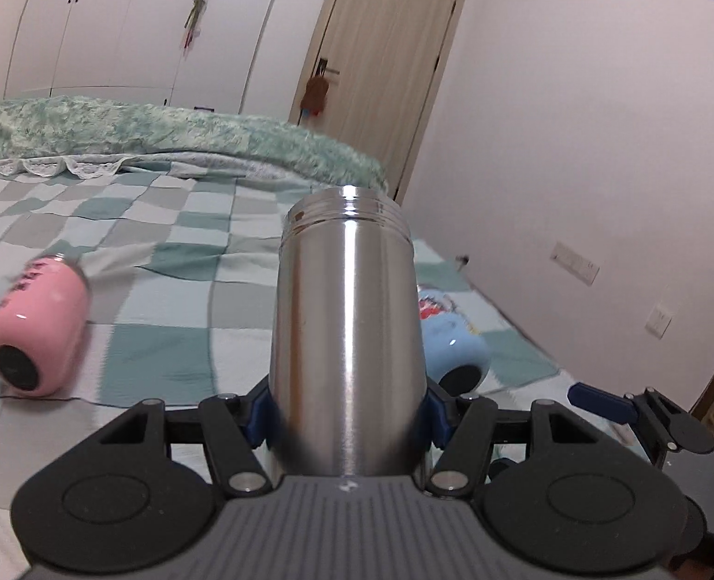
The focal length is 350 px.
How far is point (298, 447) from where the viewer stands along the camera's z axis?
101 millimetres

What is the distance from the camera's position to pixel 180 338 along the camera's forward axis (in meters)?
0.295

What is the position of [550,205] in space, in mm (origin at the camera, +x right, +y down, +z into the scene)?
(879, -385, 1368)

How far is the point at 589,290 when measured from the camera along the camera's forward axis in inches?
46.33

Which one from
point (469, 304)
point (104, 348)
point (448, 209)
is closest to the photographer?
point (104, 348)

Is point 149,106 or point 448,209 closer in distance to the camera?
point 149,106

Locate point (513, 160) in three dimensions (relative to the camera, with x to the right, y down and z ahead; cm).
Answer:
(80.2, -66.2, 155.7)

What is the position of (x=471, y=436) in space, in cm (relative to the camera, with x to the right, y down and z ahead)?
(2.8, 3.6, 7.7)

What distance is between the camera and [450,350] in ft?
0.946

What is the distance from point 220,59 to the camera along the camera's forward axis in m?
1.536

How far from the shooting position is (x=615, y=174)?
3.433 feet

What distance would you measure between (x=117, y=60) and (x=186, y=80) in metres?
0.487

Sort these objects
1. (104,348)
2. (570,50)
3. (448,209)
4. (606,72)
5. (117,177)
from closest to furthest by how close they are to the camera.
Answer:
1. (104,348)
2. (117,177)
3. (606,72)
4. (570,50)
5. (448,209)

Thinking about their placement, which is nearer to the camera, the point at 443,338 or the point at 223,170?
the point at 443,338

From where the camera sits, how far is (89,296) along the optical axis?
0.834 feet

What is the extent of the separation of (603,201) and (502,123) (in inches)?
30.15

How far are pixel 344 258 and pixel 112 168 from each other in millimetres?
842

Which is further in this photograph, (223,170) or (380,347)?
(223,170)

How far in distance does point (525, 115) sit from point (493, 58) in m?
0.520

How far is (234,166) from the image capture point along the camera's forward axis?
805 mm

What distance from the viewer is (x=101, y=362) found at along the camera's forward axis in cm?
23.2

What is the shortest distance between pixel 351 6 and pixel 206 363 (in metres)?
2.223

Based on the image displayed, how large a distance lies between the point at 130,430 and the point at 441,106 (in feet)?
8.059
